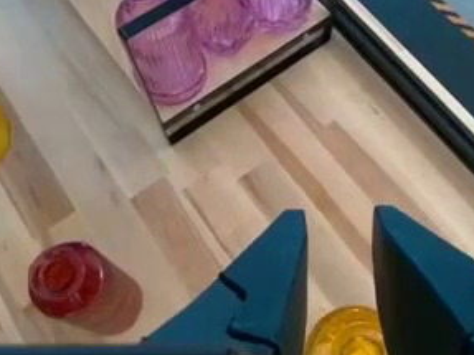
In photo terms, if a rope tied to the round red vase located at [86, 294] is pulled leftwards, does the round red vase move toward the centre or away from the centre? Away from the centre.
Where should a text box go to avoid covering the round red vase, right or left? Right.
